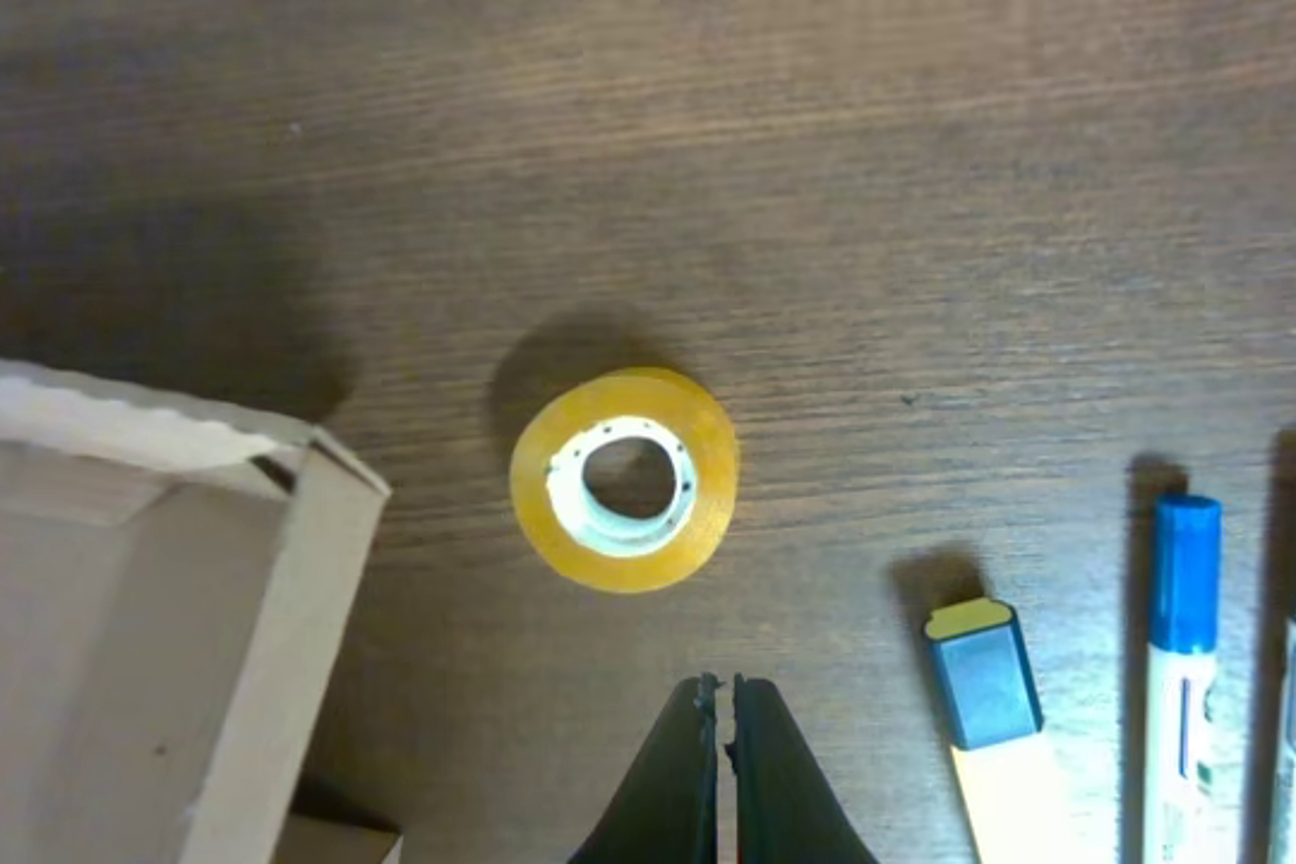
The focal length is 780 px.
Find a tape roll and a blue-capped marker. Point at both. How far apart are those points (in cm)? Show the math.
Tape roll: at (618, 553), depth ≈ 19.3 cm
Blue-capped marker: at (1186, 543), depth ≈ 18.9 cm
Gap in the image plane ≈ 13.9 cm
Depth gap = 19.3 - 18.9 = 0.4 cm
Total distance = √(gap in the image plane² + depth gap²) = √(13.9² + 0.4²) = 13.9 cm
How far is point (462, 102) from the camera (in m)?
0.191
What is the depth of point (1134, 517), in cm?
20.1
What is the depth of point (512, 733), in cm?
22.6
